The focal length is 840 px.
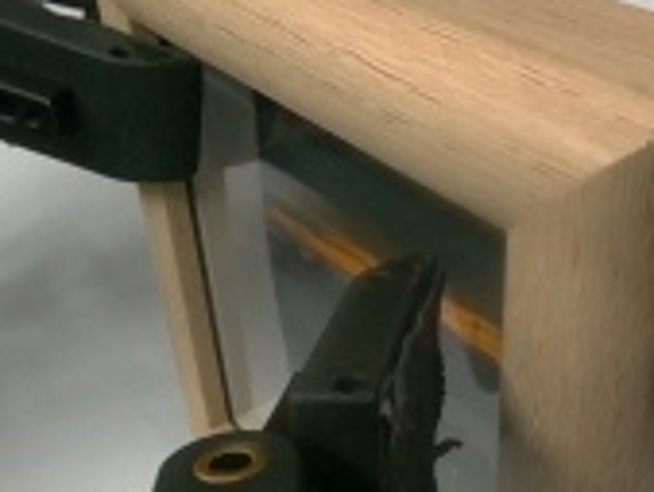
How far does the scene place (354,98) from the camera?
3.42 inches

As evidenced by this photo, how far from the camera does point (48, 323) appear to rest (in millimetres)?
284

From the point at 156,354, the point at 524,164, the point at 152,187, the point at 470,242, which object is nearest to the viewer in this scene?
the point at 524,164

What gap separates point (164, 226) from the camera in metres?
0.161

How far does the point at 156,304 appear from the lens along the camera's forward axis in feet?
0.882

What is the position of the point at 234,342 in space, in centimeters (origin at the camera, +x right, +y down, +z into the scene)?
(-1.7, 1.9, 17.4)

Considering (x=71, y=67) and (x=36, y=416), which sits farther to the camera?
(x=36, y=416)

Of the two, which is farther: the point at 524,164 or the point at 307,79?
the point at 307,79

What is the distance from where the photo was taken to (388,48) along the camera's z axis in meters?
0.084

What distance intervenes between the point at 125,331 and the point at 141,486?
2.26 inches

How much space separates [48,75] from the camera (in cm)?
14.7

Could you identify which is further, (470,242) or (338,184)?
(338,184)

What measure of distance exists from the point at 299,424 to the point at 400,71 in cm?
3.4

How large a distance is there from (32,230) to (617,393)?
284 mm

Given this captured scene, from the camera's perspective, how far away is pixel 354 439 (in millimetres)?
72

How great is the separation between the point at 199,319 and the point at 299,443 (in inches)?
4.10

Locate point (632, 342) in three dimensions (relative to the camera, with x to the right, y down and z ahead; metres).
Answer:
(0.026, 0.008, 0.067)

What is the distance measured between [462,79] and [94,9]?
0.460ft

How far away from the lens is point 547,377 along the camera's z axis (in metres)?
0.073

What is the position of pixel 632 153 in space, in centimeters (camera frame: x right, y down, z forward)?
(2.3, -0.7, 6.1)

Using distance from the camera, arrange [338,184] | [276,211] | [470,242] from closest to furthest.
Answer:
[470,242] < [338,184] < [276,211]

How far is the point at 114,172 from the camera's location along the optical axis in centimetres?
14.8

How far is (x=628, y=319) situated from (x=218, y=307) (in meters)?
0.116
